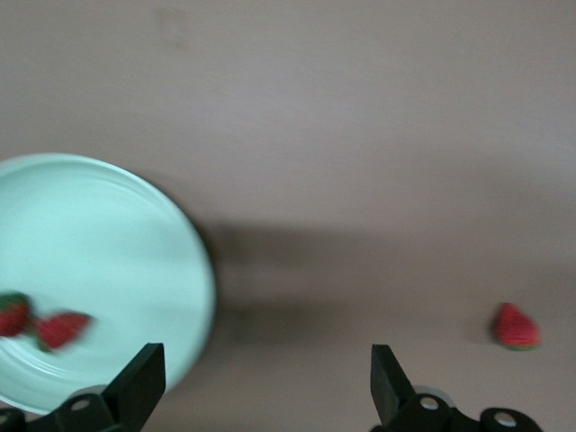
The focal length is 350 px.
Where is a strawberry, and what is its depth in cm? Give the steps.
Location: (516, 325)
Endpoints: (507, 347), (524, 313)
Apparent size = sqrt((524 - 507)**2 + (347 - 313)**2) = 38 px
True size ~ 3.2 cm
Distance = focal length * true size / apparent size = 350 * 3.2 / 38 = 29.5 cm
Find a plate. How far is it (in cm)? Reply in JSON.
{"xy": [98, 252], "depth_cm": 27.2}
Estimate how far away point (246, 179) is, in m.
0.275
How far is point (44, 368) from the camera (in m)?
0.278
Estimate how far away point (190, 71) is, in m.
0.262
